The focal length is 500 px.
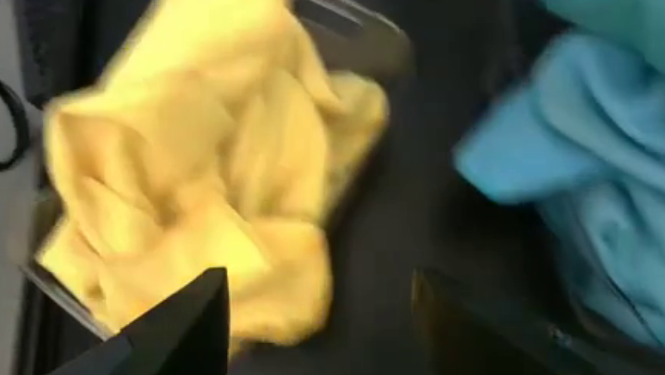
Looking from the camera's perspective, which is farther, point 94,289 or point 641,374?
point 94,289

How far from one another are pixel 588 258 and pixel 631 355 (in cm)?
7.1

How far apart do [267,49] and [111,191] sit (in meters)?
0.113

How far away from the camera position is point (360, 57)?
1.410 feet

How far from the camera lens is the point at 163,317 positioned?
0.253 feet

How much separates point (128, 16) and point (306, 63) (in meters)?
0.264

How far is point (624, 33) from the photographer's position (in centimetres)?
27.4

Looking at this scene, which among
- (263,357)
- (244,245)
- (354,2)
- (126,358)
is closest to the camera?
(126,358)

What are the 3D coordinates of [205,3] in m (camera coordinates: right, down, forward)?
(-0.069, -0.099, 0.268)

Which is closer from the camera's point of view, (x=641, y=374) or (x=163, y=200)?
(x=641, y=374)

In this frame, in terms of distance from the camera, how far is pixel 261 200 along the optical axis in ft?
0.876

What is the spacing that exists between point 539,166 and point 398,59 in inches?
7.00

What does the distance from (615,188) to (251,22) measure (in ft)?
0.707

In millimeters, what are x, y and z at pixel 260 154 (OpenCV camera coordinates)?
(-40, -18, 269)

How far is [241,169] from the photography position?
266mm

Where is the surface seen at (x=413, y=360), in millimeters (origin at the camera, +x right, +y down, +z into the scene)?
(57, 123, 355)

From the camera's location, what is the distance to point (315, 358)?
1.178 feet

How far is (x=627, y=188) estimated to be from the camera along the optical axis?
0.921ft

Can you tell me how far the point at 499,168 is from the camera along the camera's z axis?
0.973 feet

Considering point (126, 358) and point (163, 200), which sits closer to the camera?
point (126, 358)

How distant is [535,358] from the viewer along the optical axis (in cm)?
6.7

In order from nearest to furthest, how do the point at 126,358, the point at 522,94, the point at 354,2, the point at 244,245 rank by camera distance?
the point at 126,358, the point at 244,245, the point at 522,94, the point at 354,2

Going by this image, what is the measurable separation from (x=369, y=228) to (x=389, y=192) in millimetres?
32
